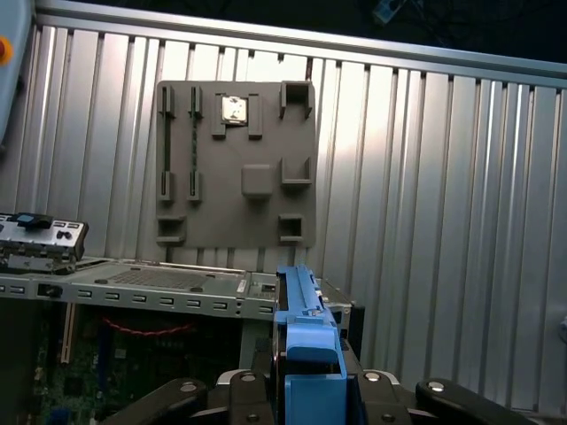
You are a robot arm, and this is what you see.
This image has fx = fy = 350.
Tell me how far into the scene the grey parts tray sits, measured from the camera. 45.8cm
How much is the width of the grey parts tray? 20.3cm
